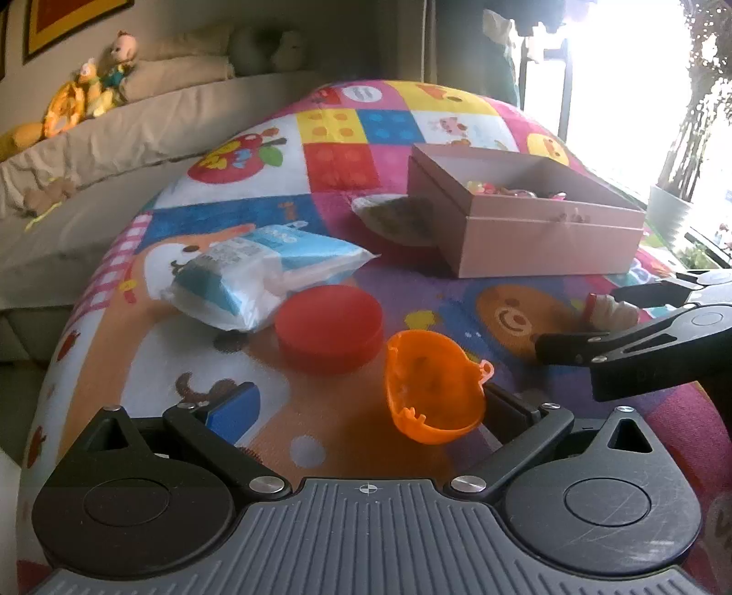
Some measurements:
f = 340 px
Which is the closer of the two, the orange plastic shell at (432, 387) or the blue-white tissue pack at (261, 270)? It looks like the orange plastic shell is nearer.
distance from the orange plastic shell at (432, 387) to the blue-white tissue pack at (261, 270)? Around 11.5 centimeters, point to point.
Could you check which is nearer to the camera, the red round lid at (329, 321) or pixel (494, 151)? The red round lid at (329, 321) is nearer the lens.
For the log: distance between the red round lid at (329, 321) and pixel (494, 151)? They're about 32.7 centimeters apart.
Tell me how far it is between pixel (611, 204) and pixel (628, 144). That's roughly 236.5 centimeters.
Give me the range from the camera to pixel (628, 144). 169.0 centimeters from the camera.
